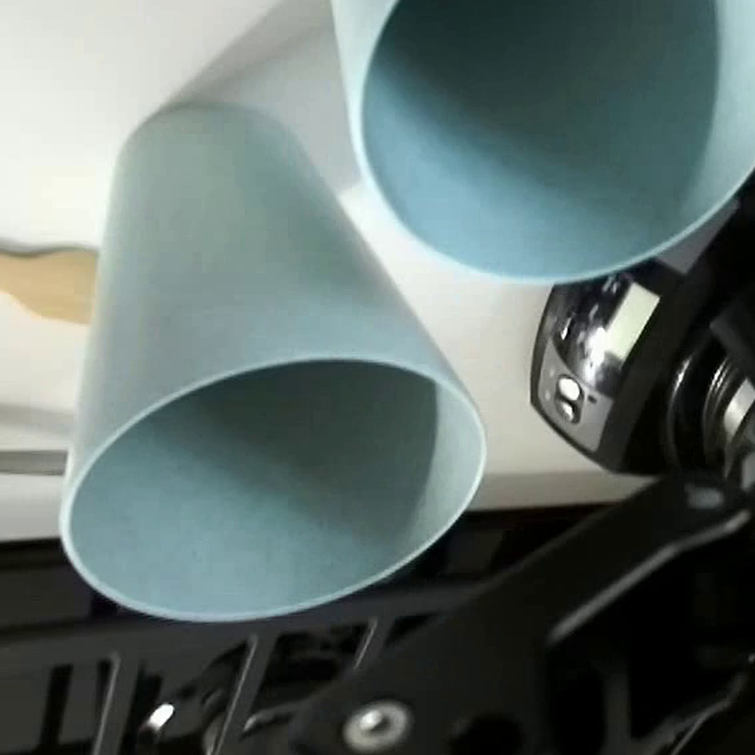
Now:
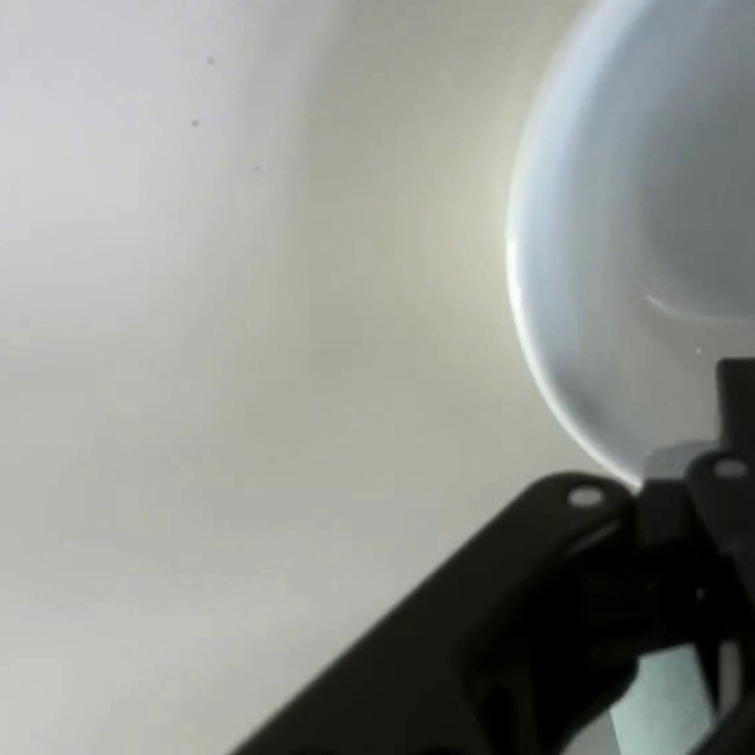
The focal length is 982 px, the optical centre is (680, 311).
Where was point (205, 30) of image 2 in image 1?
out of view
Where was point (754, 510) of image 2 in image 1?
on the gripper
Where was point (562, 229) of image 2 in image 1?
out of view
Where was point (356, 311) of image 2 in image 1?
out of view
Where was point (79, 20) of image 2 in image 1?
out of view
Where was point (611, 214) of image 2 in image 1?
out of view
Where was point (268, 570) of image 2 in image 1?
out of view
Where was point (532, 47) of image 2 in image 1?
out of view
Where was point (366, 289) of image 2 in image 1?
out of view
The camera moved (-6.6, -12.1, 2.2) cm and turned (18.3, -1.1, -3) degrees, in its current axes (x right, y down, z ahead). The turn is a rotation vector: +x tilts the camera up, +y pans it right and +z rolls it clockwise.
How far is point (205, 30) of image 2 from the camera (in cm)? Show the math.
Same point in image 1: out of view, so can't triangulate
Depth ≈ 16.1 cm
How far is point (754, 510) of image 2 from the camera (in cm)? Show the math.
Same point in image 1: it moves with the camera, so can't triangulate
Depth ≈ 11.7 cm
